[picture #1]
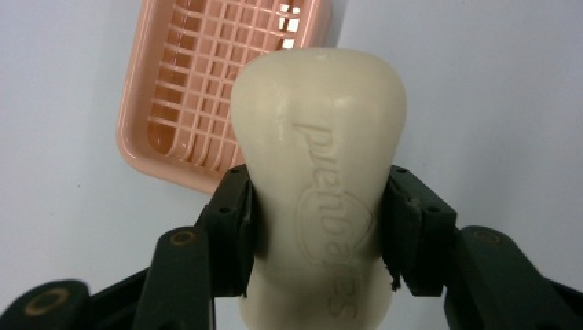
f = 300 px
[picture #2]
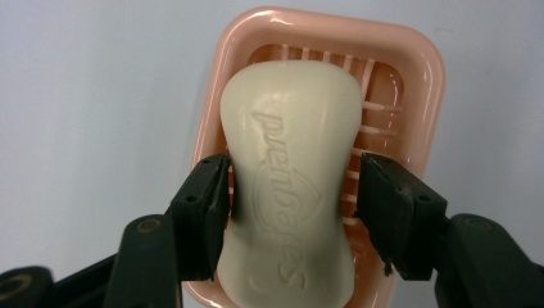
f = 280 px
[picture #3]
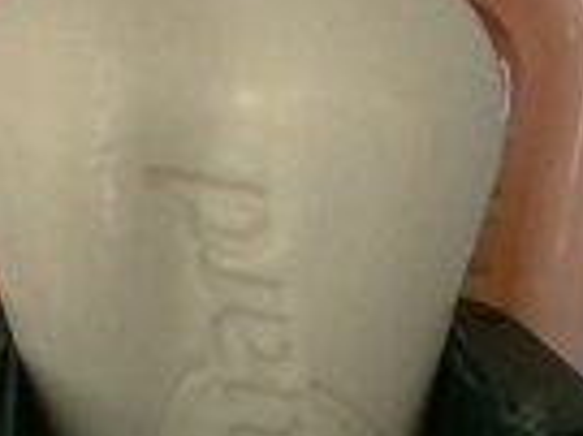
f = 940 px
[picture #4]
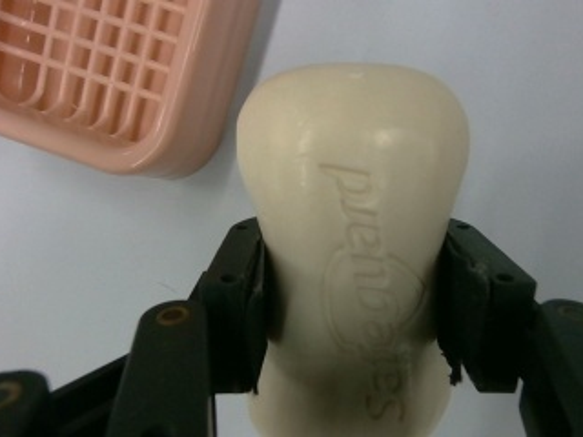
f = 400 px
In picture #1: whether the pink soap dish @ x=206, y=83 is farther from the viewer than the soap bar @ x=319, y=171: yes
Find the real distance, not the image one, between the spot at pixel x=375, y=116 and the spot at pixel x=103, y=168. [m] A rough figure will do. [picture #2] 0.15 m
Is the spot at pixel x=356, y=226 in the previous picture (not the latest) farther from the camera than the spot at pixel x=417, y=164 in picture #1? no
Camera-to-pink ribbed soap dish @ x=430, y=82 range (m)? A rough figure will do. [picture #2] 0.10 m
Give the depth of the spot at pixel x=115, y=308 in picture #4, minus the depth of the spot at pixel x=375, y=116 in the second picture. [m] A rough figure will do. 0.05 m
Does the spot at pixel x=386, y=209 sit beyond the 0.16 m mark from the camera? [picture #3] no
